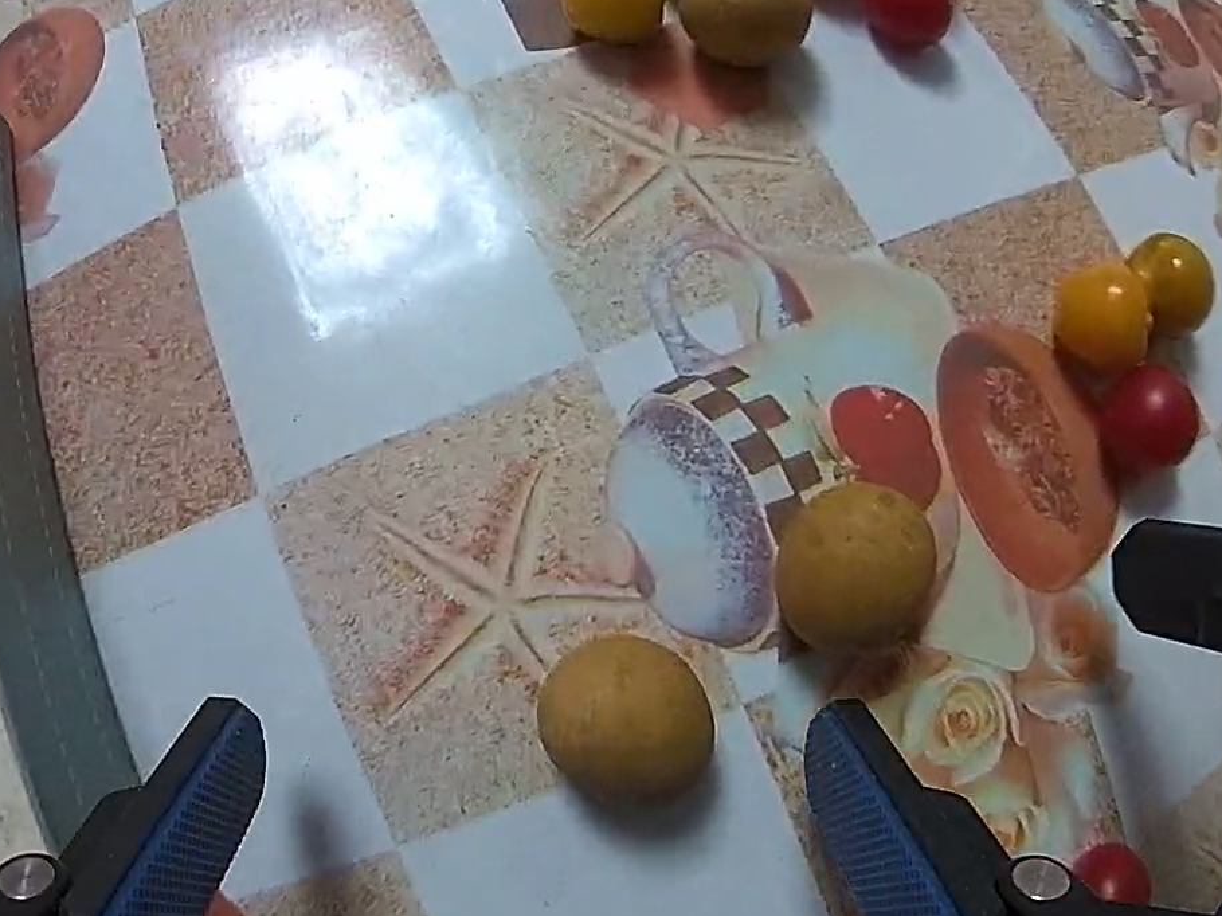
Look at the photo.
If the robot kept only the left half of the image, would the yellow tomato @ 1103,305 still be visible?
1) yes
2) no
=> 2
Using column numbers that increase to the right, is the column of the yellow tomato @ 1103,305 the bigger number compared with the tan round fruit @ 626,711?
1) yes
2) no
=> 1
